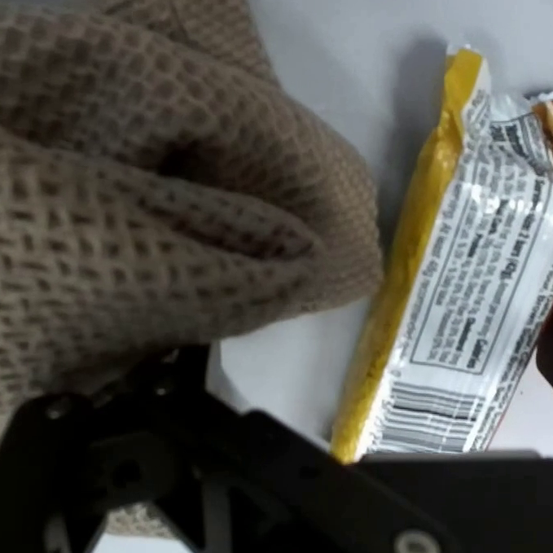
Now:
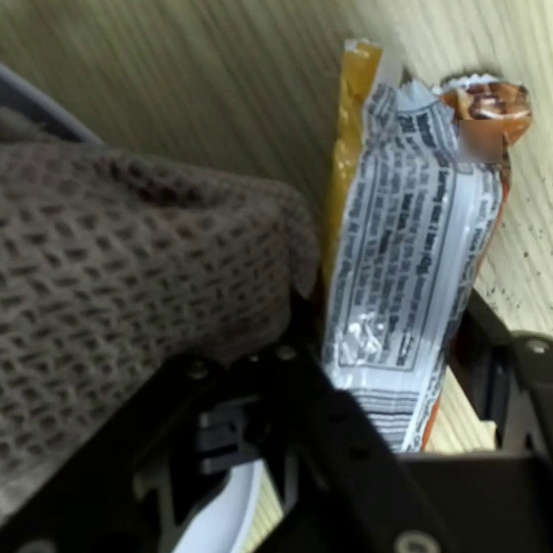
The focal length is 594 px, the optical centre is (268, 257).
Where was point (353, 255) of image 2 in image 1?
moved
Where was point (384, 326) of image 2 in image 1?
moved
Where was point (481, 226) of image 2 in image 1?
moved
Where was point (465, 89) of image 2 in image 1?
moved
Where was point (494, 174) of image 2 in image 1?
moved
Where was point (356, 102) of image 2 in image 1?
moved
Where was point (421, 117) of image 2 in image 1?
moved
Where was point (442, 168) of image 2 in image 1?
moved
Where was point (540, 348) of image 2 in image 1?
on the gripper
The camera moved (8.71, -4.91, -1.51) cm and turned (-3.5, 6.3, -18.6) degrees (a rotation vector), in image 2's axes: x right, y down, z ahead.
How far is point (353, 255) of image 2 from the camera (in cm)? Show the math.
Match in image 1: it moved, so can't triangulate
Depth by eye ≈ 13.5 cm
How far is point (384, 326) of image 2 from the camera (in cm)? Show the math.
Match in image 1: it moved, so can't triangulate
Depth by eye ≈ 14.2 cm
